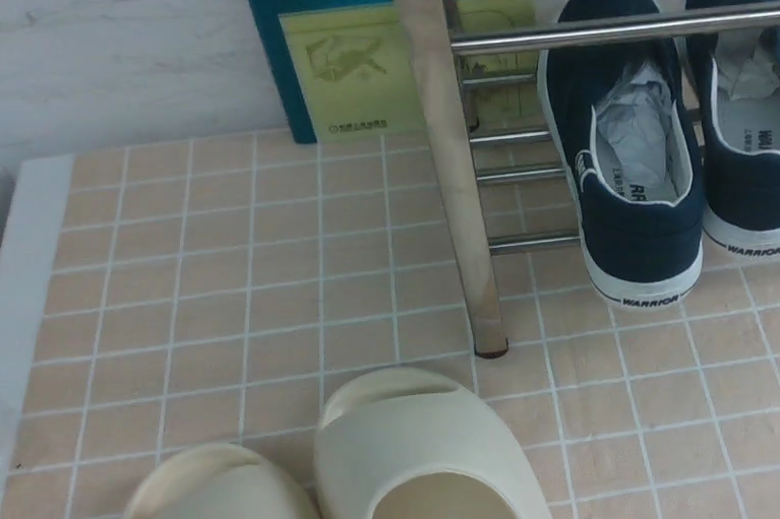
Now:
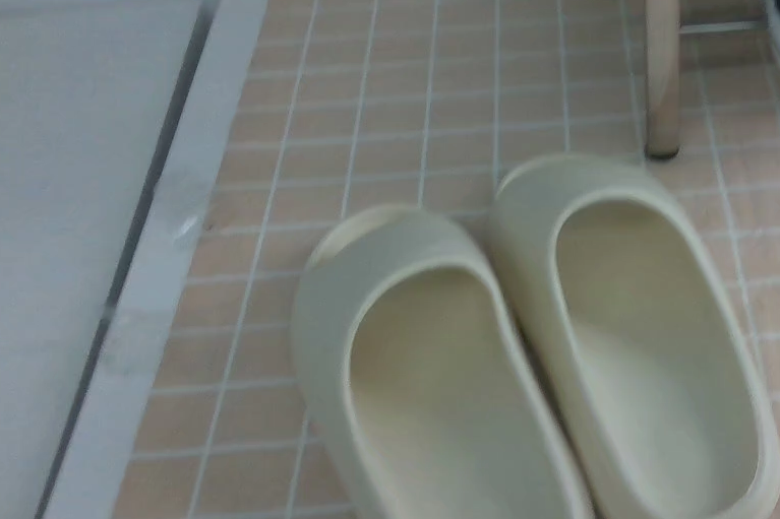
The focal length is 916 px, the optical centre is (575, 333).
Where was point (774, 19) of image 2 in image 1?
[585, 250]
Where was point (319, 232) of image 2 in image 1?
[136, 467]
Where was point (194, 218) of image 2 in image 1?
[1, 455]
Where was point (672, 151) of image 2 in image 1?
[501, 350]
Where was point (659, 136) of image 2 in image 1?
[486, 339]
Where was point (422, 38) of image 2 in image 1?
[244, 215]
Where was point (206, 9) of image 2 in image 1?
[10, 181]
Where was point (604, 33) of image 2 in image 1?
[432, 204]
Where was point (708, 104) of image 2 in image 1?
[537, 287]
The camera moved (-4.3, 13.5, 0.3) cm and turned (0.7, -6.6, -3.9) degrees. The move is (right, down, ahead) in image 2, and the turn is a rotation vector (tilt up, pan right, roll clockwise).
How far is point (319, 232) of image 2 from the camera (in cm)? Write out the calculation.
Match in image 1: (136, 467)
Lens distortion: small
With the camera's turn undone = (136, 467) rotated by (-0.7, 6.6, 3.9) degrees = (251, 447)
Disparity in y = 447 − 232 = 215 px
Pixels from centre = 447 − 333 = 114 px
Depth = (focal length × move down − pixels from centre × move ahead) ÷ disparity = (916 × 13.5 − 114 × 0.3) ÷ 215 = (12366 − 34.2) ÷ 215 = 12331.8 ÷ 215 = 57.4 cm
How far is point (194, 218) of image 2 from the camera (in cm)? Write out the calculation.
Match in image 1: (1, 455)
Lens distortion: small
With the camera's turn undone = (1, 455) rotated by (-0.7, 6.6, 3.9) degrees = (131, 425)
Disparity in y = 425 − 218 = 207 px
Pixels from centre = 425 − 333 = 92 px
Depth = (focal length × move down − pixels from centre × move ahead) ÷ disparity = (916 × 13.5 − 92 × 0.3) ÷ 207 = (12366 − 27.6) ÷ 207 = 12338.4 ÷ 207 = 59.6 cm
